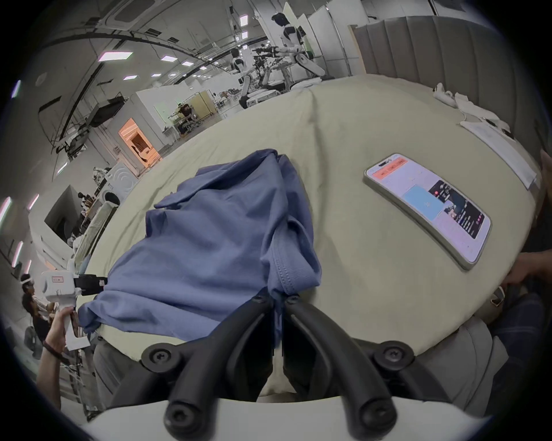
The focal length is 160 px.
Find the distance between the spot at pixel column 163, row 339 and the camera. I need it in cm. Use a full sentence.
As far as I can tell, the spot at pixel column 163, row 339 is 10.7 cm from the camera.
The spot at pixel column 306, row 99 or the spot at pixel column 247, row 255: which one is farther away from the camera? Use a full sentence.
Comparing the spot at pixel column 306, row 99 with the spot at pixel column 247, row 255, the object at greater depth is the spot at pixel column 306, row 99.
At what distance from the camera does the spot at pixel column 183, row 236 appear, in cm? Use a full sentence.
The spot at pixel column 183, row 236 lies at roughly 16.9 cm from the camera.
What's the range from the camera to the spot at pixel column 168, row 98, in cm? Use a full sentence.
The range from the camera to the spot at pixel column 168, row 98 is 484.0 cm.
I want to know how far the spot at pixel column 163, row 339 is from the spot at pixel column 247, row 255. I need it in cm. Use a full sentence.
The actual distance between the spot at pixel column 163, row 339 and the spot at pixel column 247, row 255 is close to 12.8 cm.
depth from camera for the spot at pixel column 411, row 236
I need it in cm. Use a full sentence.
The spot at pixel column 411, row 236 sits 10.7 cm from the camera.
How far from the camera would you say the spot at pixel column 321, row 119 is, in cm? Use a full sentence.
The spot at pixel column 321, row 119 sits 30.7 cm from the camera.
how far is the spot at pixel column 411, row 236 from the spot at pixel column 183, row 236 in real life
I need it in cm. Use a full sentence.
The distance from the spot at pixel column 183, row 236 to the spot at pixel column 411, row 236 is 23.0 cm.
